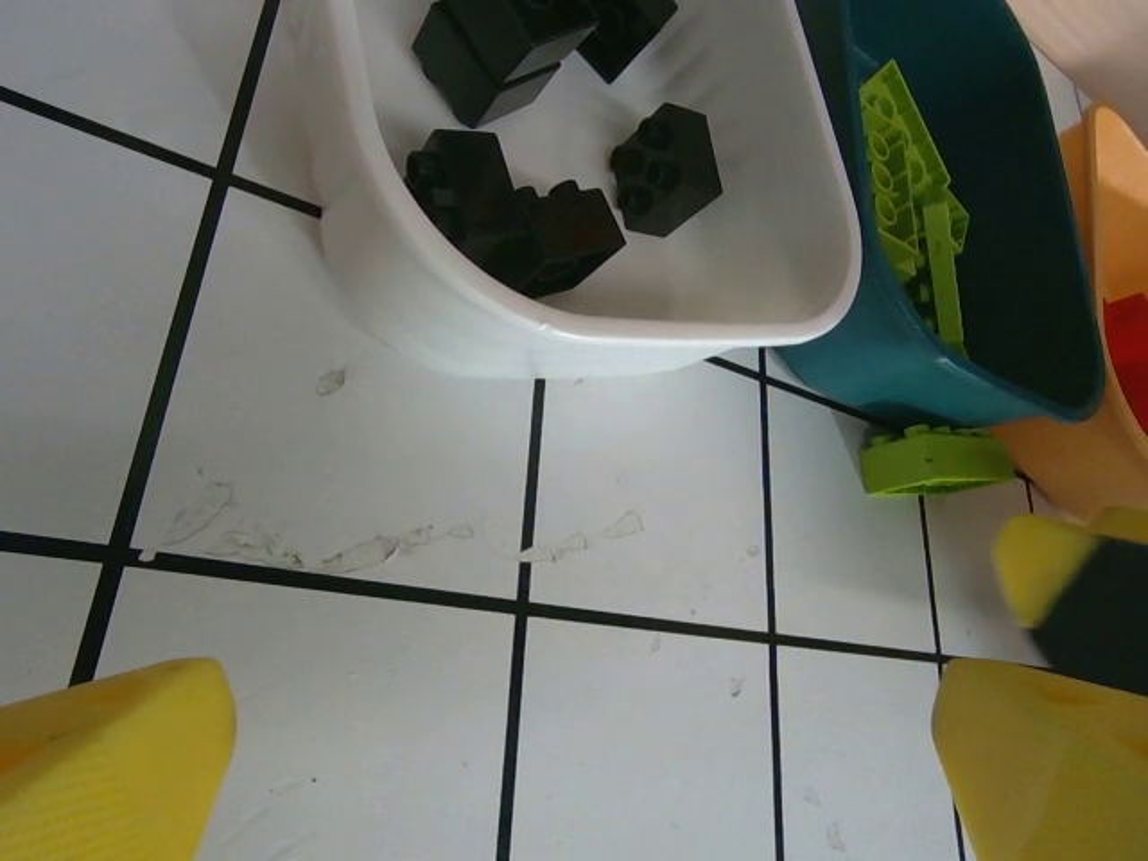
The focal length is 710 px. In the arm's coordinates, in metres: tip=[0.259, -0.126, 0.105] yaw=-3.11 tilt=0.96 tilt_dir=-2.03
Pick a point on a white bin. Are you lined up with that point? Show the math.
White bin: at (682, 343)
Where the gripper would land if lowered straight down: (353, 689)
Gap right in the image: about 0.050 m
Gap up in the image: about 0.078 m
Image right, in the arm's axes = (cos(yaw), sin(yaw)) = (cos(-3.11), sin(-3.11)) = (-1.000, -0.032)
Image up, in the arm's axes = (-sin(yaw), cos(yaw)) = (0.032, -1.000)
Move = gap right * image right + gap up * image up = 0.050 * (-1.000, -0.032) + 0.078 * (0.032, -1.000) = (-0.048, -0.080) m
Goal = tip + move = (0.259, -0.126) + (-0.048, -0.080) = (0.211, -0.206) m
Length of the move = sqrt((-0.048)^2 + (-0.080)^2) = 0.093 m
Lined up (within 0.02 m)? 0.093 >= 0.02, so no
